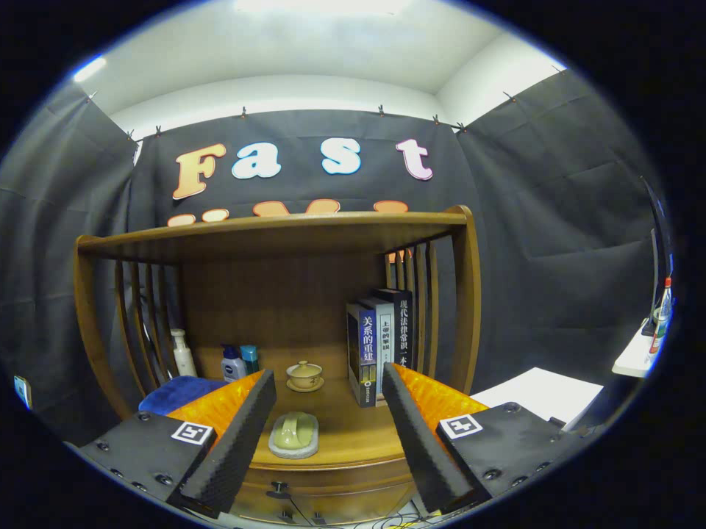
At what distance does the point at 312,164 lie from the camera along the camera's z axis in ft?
3.556

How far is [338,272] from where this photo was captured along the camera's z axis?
2.028 feet

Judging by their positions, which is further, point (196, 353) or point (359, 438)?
point (196, 353)

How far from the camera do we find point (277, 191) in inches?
40.55

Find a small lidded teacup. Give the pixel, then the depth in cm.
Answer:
[305, 374], 49.1 cm

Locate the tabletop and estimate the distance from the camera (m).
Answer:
[357, 433], 0.324 m

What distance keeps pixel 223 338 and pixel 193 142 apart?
1251 millimetres

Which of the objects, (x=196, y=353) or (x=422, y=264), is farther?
(x=196, y=353)

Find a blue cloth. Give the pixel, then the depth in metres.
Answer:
(177, 393), 0.318 metres

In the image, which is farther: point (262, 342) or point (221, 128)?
point (221, 128)

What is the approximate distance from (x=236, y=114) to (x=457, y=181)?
1.401 meters

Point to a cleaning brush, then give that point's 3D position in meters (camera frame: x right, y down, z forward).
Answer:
(294, 433), at (-0.079, 0.292, 0.267)

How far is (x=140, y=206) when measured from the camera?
0.839 m

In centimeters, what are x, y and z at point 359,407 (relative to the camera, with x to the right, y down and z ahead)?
(2.4, 34.3, 42.3)

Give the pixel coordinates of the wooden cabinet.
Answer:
(283,242)

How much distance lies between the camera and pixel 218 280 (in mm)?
569

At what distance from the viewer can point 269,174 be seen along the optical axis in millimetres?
1034

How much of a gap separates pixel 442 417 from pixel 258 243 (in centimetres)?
34.3

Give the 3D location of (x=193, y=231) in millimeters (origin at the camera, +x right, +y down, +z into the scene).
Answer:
(-180, -45, 229)

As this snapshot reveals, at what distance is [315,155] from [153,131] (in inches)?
47.41

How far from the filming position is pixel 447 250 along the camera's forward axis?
3.375ft

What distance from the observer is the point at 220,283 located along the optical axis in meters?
0.569
